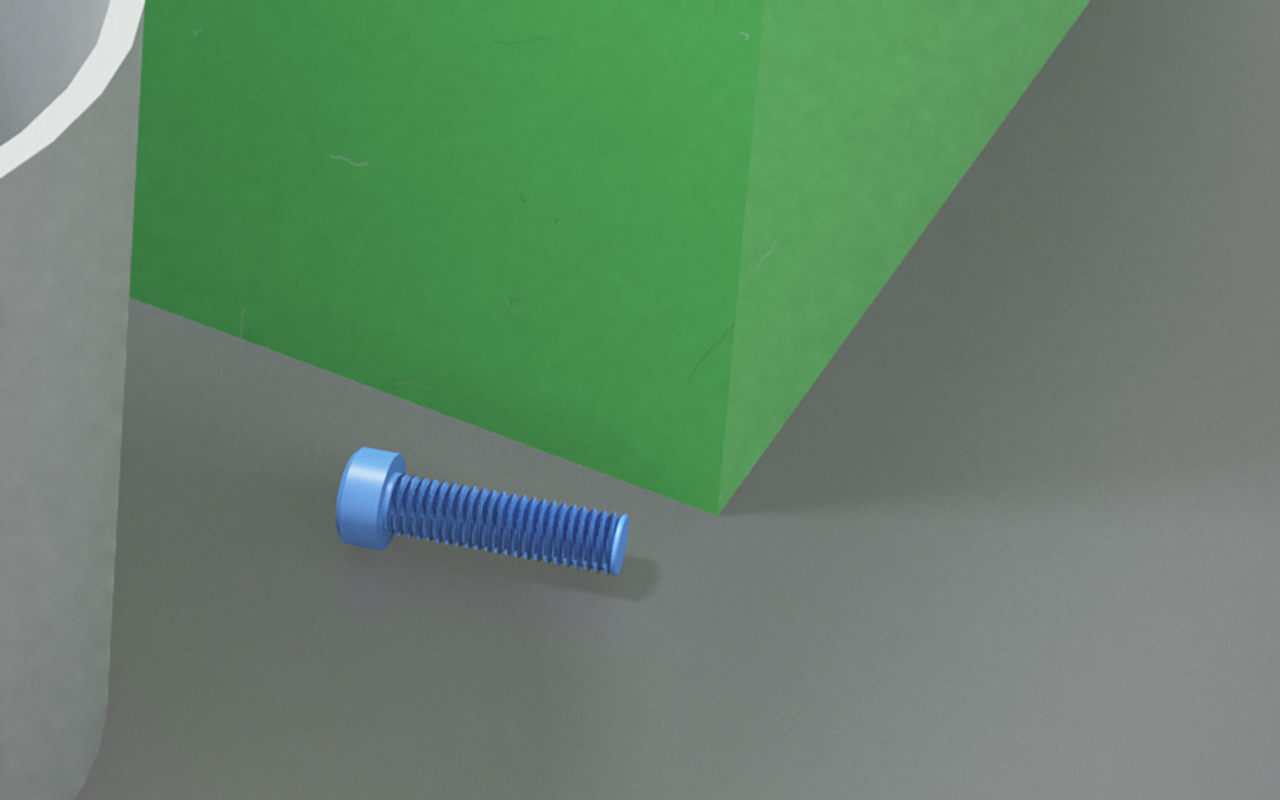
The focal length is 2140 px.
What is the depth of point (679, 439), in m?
0.274
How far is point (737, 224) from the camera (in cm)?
25.0
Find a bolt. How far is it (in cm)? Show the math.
Location: (470, 517)
Opposite edges: (338, 492), (625, 544)
Apparent size = √((625 − 338)² + (544 − 492)²) = 292 px
True size ≈ 3.6 cm
Distance = focal length × true size ÷ apparent size = 2140 × 3.6 ÷ 292 = 26.4 cm
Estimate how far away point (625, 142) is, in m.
0.251
